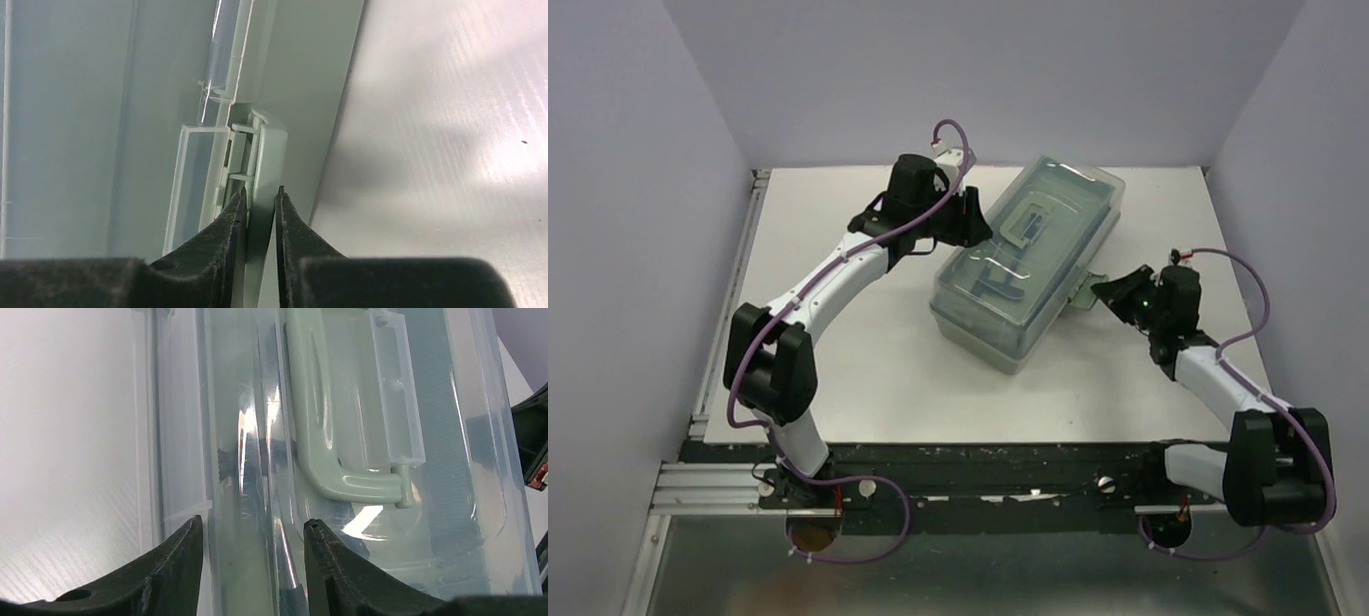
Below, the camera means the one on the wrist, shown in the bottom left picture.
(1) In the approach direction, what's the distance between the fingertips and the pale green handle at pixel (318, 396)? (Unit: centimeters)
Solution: approx. 5.4 centimeters
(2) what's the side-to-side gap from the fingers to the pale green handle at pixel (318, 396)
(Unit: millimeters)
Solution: 27 millimeters right
